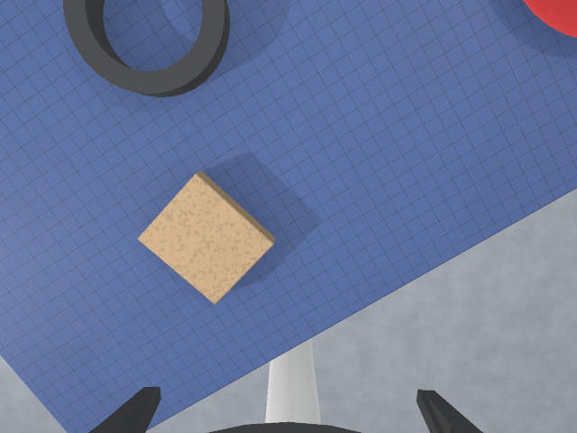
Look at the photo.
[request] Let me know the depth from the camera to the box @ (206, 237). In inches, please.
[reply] around 11.0 in
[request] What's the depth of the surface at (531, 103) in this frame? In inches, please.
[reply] around 11.0 in
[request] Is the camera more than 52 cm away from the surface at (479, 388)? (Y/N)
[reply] Y
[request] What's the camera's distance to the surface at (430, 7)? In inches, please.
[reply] around 10.5 in
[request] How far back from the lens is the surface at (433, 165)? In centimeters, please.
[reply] around 28.9 cm
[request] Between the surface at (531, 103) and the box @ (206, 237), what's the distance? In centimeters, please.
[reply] around 26.2 cm
